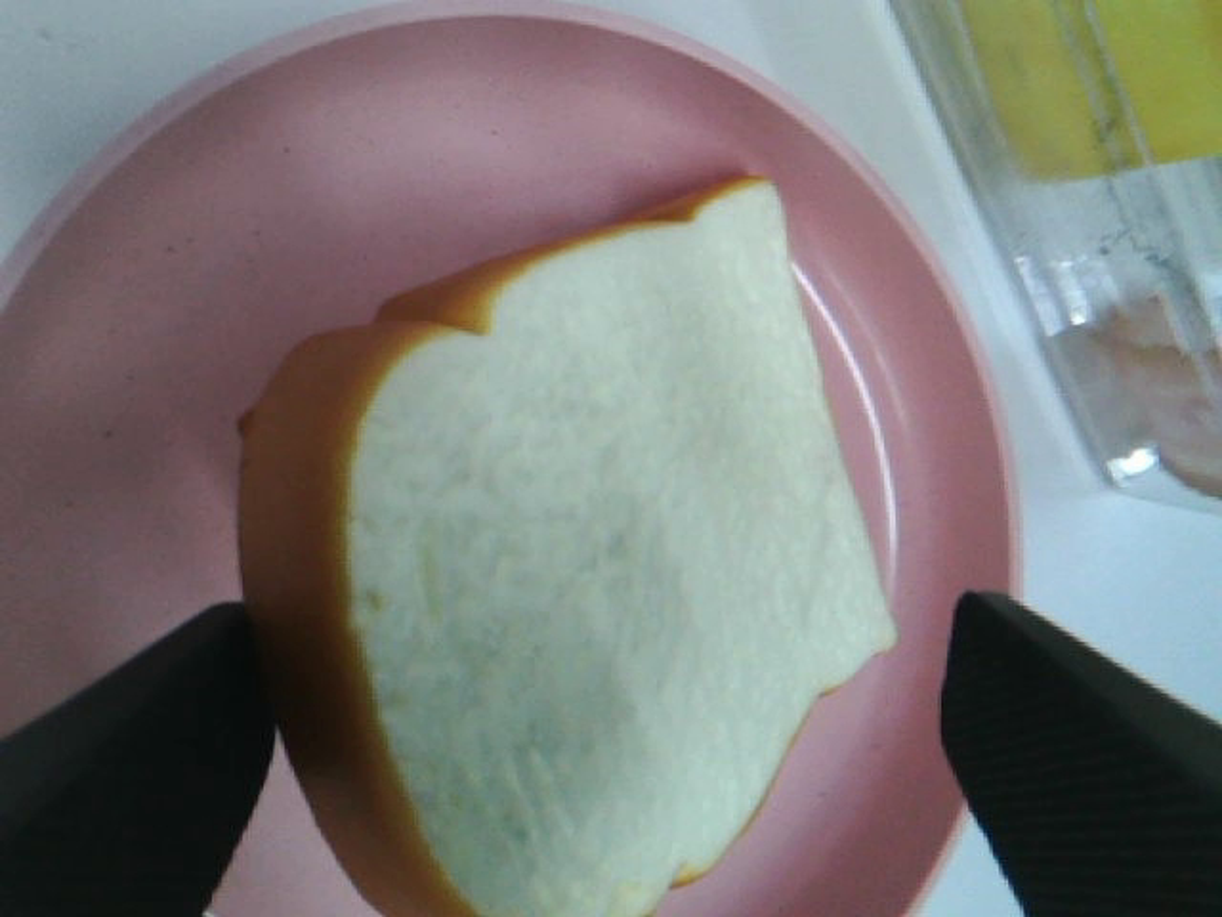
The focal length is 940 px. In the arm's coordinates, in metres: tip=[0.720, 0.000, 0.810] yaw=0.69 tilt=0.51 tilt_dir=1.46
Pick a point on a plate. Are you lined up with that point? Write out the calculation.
Plate: pixel (388, 148)
Spot straight below the gripper: (463, 566)
Gap right in the picture ≈ -0.017 m
Gap up in the picture ≈ 0.080 m
Picture right, in the arm's axes = (cos(yaw), sin(yaw)) = (cos(0.69), sin(0.69)) = (0.771, 0.637)
Picture up, in the arm's axes = (-sin(yaw), cos(yaw)) = (-0.637, 0.771)
Move = gap right × picture right + gap up × picture up = -0.017 × (0.771, 0.637) + 0.080 × (-0.637, 0.771) = (-0.064, 0.051) m
Goal = tip + move = (0.720, 0.000) + (-0.064, 0.051) = (0.656, 0.051) m
Length of the move = √((-0.064)² + 0.051²) = 0.082 m
Lined up (within 0.02 m)? 0.082 ≥ 0.02, so no
